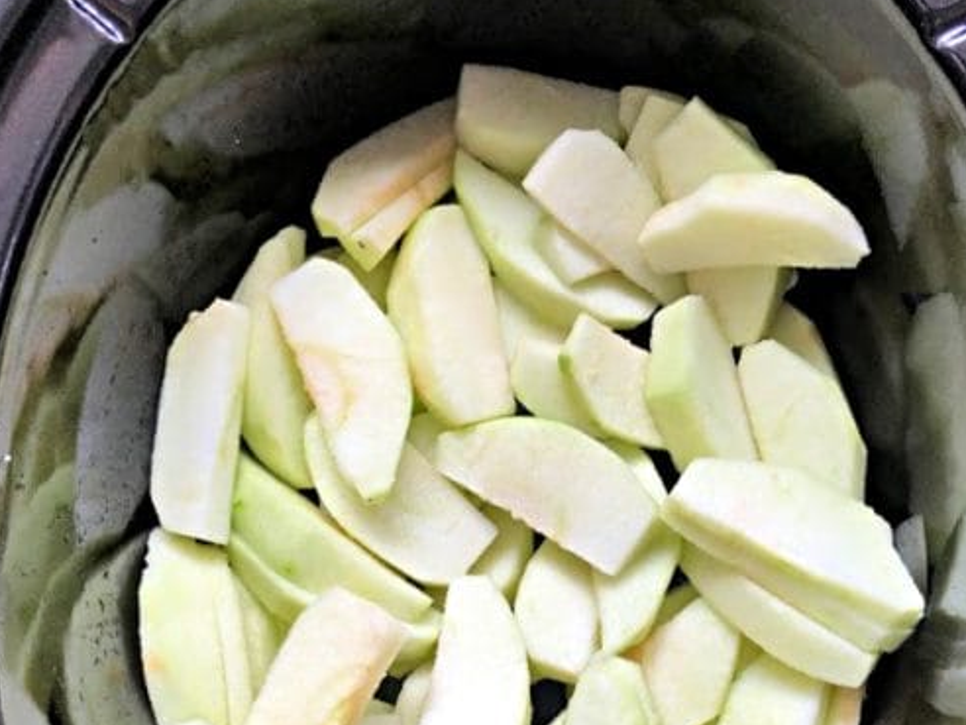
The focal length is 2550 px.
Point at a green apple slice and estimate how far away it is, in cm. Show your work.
Position in the image: (273, 364)
Opposite edges: (269, 238), (283, 480)
Span in pixels = sqrt((283 - 269)**2 + (480 - 238)**2) = 242 px
True span ~ 6.2 cm
Distance = focal length * true span / span in pixels = 2550 * 6.2 / 242 = 65.3 cm
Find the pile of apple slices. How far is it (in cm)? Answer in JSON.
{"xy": [521, 562], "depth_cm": 67.1}
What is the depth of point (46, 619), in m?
0.62
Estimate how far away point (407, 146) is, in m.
0.67
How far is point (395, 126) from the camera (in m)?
0.68
